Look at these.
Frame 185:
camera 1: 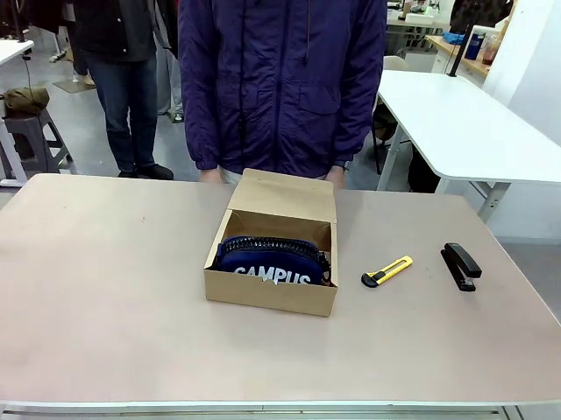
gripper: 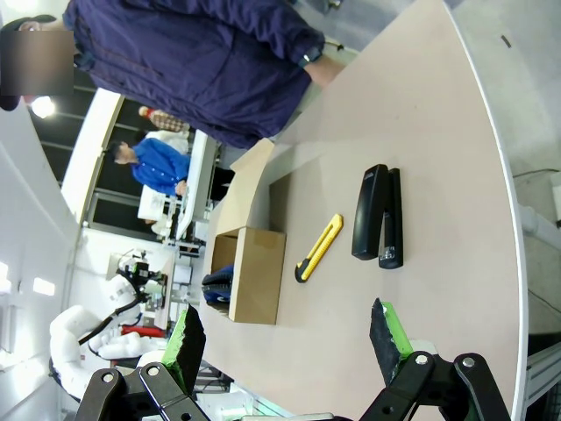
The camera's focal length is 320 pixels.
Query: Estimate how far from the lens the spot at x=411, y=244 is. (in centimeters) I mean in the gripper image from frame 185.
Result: 33.4 cm
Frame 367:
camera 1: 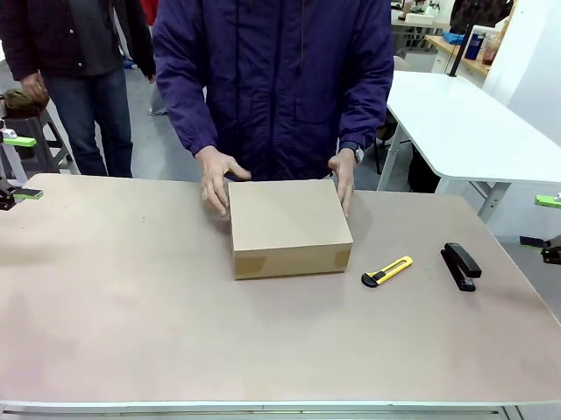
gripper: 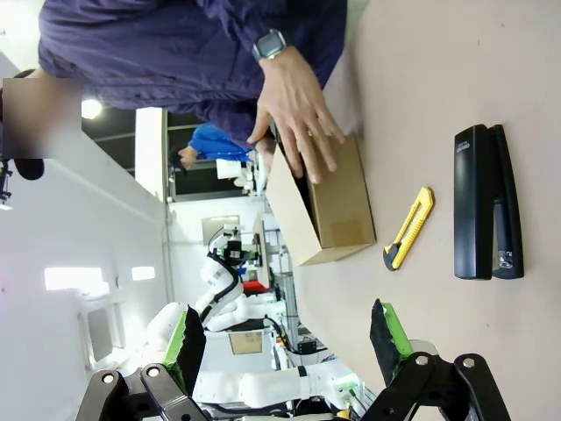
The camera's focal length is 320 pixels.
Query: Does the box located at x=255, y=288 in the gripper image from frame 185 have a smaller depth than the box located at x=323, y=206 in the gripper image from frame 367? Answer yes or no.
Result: no
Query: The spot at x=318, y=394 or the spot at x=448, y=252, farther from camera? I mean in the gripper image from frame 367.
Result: the spot at x=318, y=394
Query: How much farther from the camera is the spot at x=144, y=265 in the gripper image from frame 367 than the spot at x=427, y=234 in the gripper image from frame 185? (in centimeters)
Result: 416.5 cm
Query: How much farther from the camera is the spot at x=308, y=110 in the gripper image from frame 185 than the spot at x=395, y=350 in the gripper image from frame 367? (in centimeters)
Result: 54.9 cm
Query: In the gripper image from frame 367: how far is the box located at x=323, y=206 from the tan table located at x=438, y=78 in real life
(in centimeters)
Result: 25.1 cm
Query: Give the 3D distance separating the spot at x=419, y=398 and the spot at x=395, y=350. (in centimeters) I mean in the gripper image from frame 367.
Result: 2.4 cm
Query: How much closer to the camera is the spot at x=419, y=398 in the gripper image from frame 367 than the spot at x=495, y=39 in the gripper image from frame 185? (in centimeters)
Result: 91.7 cm
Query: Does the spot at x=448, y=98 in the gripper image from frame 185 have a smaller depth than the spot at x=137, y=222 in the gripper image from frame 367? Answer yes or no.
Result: yes
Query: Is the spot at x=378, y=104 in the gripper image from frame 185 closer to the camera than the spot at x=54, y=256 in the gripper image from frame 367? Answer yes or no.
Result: yes
